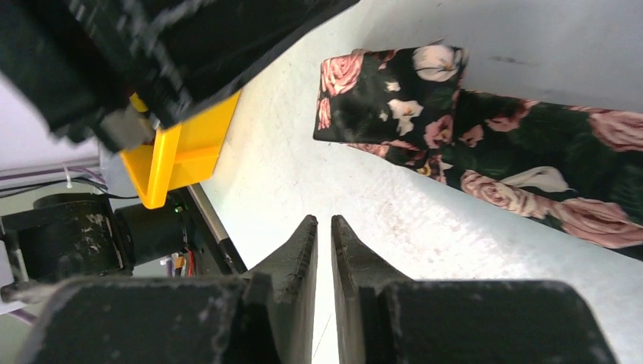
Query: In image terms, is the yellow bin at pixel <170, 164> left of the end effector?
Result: Yes.
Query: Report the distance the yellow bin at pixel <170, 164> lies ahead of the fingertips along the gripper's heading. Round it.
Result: Around 0.09 m to go.
